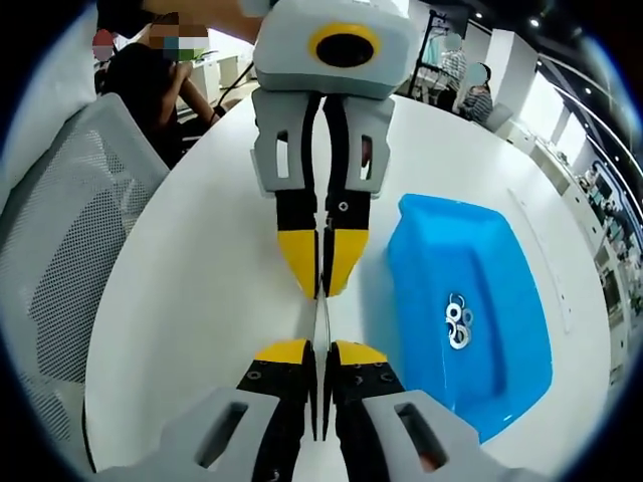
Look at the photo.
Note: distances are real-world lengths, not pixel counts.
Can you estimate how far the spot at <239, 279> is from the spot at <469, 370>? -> Around 0.192 m.
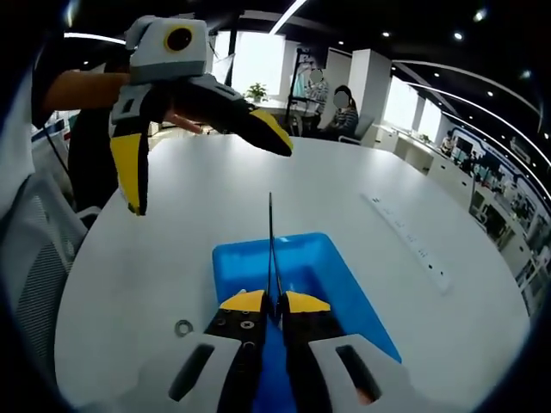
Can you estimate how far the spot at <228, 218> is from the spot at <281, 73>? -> Around 4.351 m.
